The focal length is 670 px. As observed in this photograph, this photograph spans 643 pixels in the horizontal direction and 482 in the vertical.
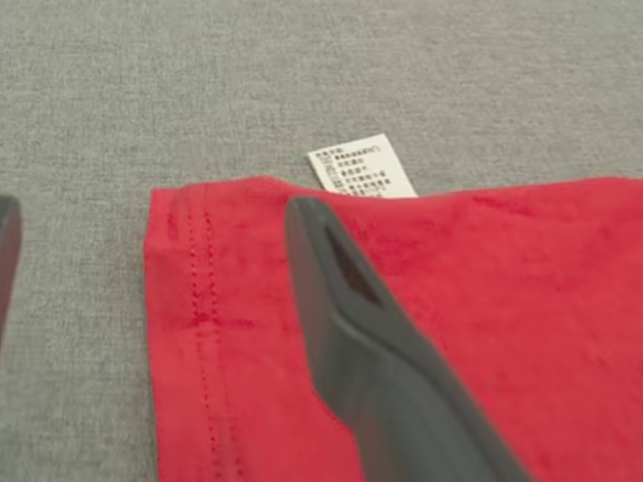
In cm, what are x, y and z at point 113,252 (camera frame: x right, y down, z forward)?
(-5.6, 0.4, 17.7)

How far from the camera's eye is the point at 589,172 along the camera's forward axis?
235 millimetres

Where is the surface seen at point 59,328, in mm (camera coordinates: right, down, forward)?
(-64, 23, 159)

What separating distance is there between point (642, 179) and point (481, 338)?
9.2 cm

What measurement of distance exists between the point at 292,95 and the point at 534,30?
11.5 cm

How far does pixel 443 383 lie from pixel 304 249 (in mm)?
28

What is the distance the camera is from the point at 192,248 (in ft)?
0.556

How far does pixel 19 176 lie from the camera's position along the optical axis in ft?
0.612

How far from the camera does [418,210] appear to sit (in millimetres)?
200

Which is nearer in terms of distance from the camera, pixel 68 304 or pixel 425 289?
pixel 68 304

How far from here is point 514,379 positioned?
17.9 cm

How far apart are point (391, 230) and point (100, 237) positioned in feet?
0.261

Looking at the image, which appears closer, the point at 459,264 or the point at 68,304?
the point at 68,304

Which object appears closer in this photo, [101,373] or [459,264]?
[101,373]

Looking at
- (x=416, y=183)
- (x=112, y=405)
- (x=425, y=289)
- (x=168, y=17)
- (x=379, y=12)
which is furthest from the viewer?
(x=379, y=12)

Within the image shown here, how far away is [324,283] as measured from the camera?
8.9 centimetres

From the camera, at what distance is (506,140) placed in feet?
0.780

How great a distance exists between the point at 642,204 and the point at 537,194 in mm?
29

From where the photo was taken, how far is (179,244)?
16.9 cm

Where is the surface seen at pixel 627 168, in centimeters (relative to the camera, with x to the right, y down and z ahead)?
(9.4, -2.4, 24.1)

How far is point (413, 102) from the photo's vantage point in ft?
0.798

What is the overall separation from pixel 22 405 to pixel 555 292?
13.9 centimetres

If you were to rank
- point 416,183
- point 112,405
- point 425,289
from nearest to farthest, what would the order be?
point 112,405, point 425,289, point 416,183
